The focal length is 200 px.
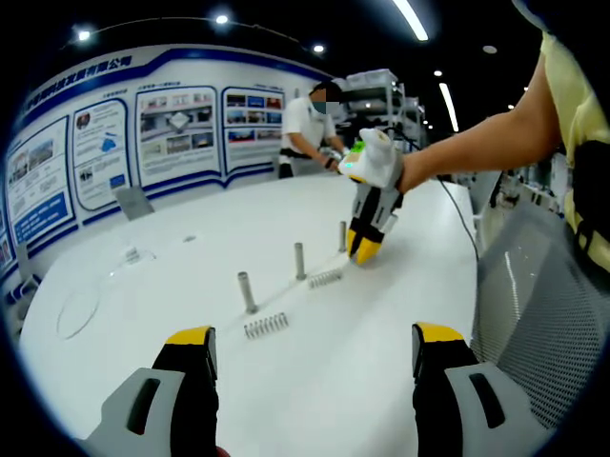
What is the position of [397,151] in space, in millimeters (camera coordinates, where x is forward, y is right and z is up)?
(246, 122, 115)

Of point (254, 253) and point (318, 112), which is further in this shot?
point (318, 112)

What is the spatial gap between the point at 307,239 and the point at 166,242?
39.0 centimetres

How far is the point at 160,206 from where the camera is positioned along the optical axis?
5.571 feet

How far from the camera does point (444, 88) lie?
2.92 m

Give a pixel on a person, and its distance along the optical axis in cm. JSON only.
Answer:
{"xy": [311, 123], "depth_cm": 133.8}

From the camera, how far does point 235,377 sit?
151 millimetres

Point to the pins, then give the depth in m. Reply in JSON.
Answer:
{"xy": [247, 291], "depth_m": 0.226}

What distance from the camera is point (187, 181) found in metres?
1.87

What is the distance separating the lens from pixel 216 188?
85.61 inches

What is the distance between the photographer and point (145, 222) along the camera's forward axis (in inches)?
25.65

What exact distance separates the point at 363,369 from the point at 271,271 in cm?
21.8

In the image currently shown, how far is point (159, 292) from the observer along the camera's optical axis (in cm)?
26.2

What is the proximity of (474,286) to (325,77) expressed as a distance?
3.89 metres

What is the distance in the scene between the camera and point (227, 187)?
7.467 feet

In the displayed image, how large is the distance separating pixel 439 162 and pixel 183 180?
2280 mm

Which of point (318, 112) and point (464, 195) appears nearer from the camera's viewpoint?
point (464, 195)

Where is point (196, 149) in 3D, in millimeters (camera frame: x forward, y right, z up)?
(1834, -1251, 932)

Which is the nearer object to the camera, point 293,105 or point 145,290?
point 145,290
